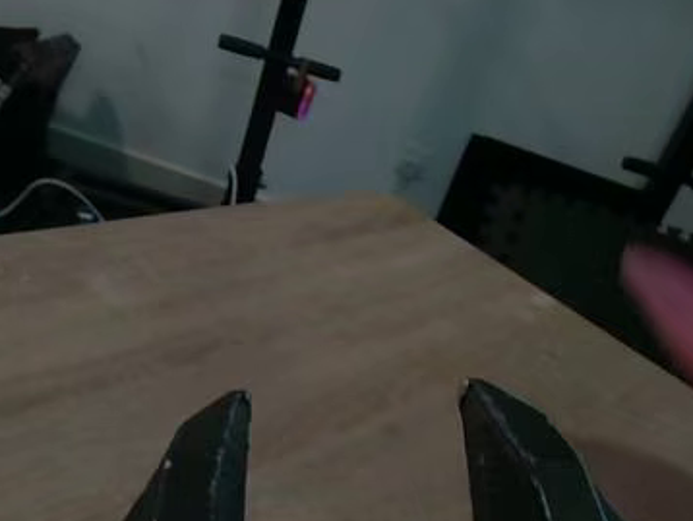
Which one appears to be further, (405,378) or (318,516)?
(405,378)

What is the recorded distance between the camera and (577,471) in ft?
0.28

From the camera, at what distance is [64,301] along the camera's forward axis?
0.48 meters

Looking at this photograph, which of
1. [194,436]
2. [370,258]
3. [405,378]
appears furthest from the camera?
[370,258]

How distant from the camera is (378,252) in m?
0.69

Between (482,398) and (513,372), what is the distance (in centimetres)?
49.8

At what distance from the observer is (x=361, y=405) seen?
49.2 centimetres

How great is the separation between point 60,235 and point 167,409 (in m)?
0.18

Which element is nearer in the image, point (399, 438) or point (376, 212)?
point (399, 438)

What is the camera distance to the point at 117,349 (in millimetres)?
462

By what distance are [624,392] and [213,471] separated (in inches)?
22.88

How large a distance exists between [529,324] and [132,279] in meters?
0.33

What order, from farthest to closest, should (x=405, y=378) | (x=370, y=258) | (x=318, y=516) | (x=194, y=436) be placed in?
(x=370, y=258) → (x=405, y=378) → (x=318, y=516) → (x=194, y=436)

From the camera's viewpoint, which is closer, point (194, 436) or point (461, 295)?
point (194, 436)

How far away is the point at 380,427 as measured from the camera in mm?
478

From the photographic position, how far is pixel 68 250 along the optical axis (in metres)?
0.53

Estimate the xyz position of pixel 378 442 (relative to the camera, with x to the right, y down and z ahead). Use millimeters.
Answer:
(19, 109, 464)

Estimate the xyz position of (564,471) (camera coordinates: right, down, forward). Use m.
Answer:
(0.023, 0.023, 0.084)

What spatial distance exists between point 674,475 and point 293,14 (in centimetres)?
110.4

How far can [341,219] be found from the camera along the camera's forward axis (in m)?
0.72

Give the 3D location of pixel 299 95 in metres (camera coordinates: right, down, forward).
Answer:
(-0.087, -0.300, 1.461)

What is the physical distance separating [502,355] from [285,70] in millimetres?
976

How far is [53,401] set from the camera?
40.6 cm
